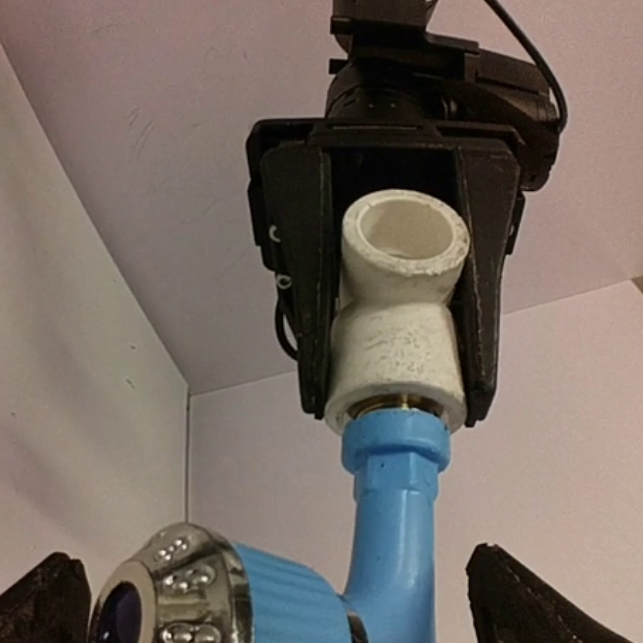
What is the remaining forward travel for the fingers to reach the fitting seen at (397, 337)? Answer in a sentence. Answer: Measured along the approach axis, the fingertips are short of the fitting seen at (397, 337) by 0.039 meters.
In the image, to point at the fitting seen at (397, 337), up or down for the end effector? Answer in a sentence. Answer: In the camera picture, the jaws need to travel toward the fitting seen at (397, 337) by going up.
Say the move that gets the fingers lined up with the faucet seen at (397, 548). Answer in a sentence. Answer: Pointing the fingers straight at the faucet seen at (397, 548) calls for a shift of 0.023 meters to the right and 0.007 meters up.
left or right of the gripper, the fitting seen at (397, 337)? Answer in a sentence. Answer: Compared with the jaws, the fitting seen at (397, 337) is off to the right.
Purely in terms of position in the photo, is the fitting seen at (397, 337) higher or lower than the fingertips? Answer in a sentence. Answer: In the photo, the fitting seen at (397, 337) appears higher than the fingertips.
